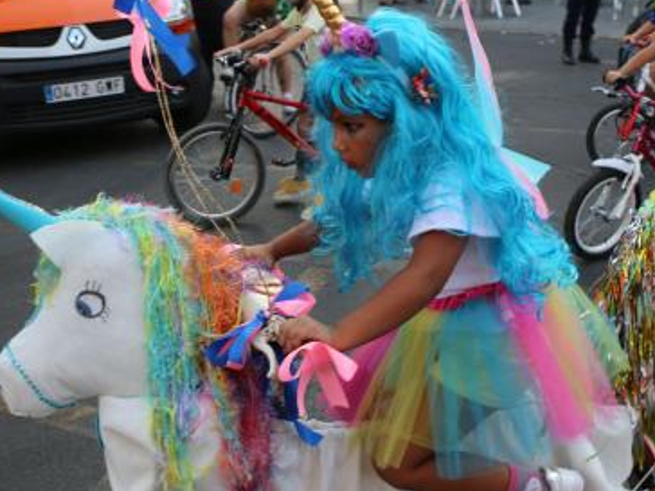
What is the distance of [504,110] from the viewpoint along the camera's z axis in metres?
9.24

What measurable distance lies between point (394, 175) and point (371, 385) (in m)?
0.56

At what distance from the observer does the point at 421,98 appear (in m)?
2.09

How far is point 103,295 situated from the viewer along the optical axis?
2.08 meters

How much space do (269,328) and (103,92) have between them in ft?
19.7

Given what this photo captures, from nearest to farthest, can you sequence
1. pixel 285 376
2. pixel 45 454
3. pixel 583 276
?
pixel 285 376
pixel 45 454
pixel 583 276

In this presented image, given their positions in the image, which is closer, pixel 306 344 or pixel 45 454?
pixel 306 344

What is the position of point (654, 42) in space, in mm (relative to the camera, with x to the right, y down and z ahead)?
(1938, -1207, 6014)

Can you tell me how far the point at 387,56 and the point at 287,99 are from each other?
4168mm

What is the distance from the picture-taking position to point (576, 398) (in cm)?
243

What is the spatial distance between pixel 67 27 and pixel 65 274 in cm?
603

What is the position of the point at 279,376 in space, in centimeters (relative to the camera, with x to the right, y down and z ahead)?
(-10, 28, 206)

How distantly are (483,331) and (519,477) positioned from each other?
409mm

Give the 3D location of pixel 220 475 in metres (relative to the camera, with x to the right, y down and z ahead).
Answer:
(-0.24, 0.53, 2.22)

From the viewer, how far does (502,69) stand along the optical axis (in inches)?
448

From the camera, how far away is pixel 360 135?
2.15m

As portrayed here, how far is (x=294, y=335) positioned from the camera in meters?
2.09

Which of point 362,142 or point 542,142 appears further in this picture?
point 542,142

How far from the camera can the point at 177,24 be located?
26.0 ft

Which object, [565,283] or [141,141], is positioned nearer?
[565,283]

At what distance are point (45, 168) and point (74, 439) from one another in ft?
15.0

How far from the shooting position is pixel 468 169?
84.1 inches

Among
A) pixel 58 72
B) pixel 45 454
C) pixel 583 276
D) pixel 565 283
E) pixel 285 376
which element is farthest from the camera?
pixel 58 72
